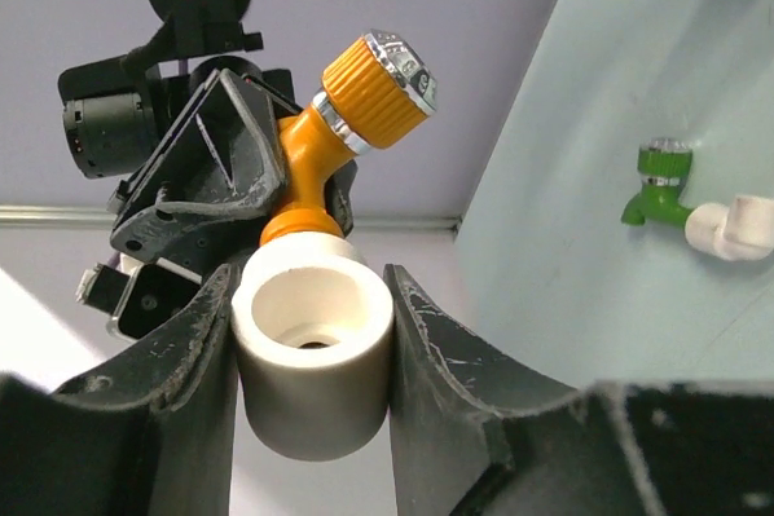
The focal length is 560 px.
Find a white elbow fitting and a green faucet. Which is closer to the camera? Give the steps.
White elbow fitting: pixel (313, 296), depth ≈ 12.4 cm
Green faucet: pixel (664, 161), depth ≈ 45.9 cm
Compare the depths: 12.4 < 45.9
Closer to the camera: white elbow fitting
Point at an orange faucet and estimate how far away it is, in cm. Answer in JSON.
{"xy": [374, 98], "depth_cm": 18.5}
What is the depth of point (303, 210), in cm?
17.1
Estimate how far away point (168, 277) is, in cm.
30.0
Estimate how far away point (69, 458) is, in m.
0.047
